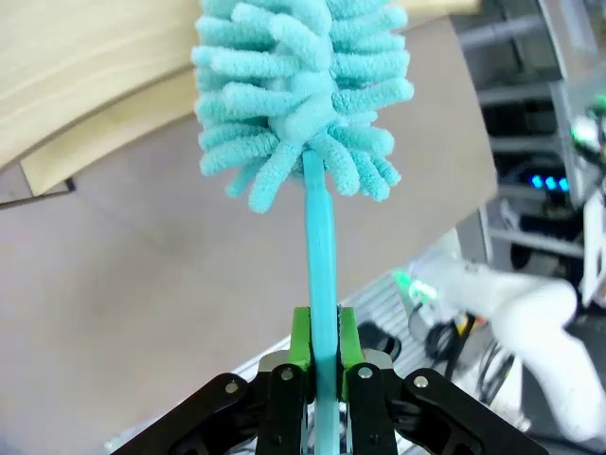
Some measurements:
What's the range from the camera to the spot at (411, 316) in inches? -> 33.6 inches
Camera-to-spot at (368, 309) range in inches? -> 32.0 inches
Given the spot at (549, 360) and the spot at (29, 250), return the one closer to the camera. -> the spot at (29, 250)
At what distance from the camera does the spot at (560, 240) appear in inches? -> 59.3 inches
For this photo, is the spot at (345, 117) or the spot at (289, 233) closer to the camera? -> the spot at (345, 117)
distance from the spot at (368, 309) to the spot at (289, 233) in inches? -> 14.6 inches
